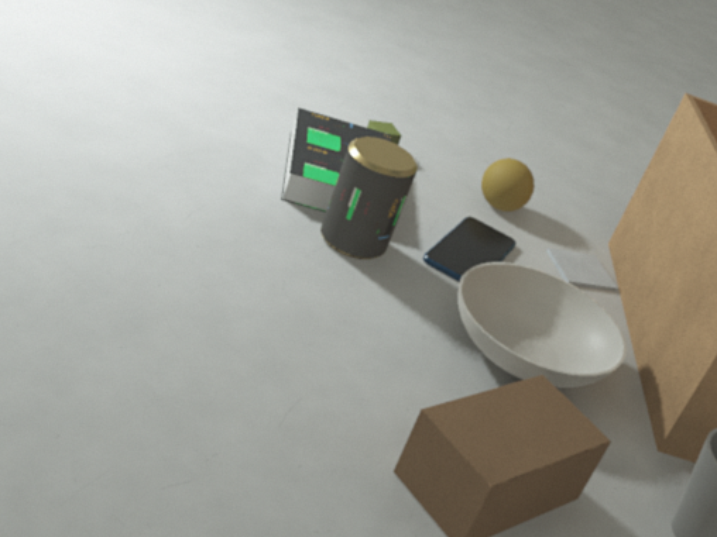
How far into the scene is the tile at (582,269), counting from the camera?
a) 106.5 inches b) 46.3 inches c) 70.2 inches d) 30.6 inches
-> b
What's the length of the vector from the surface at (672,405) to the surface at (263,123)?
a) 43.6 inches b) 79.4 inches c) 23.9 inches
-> c
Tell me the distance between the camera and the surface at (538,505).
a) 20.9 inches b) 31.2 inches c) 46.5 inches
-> b
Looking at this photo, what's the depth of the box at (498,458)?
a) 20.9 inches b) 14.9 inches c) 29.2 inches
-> c
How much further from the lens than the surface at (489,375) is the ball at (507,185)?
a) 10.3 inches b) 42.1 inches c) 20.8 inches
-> a
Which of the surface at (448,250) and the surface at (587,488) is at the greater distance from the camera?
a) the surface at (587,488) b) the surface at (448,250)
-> b
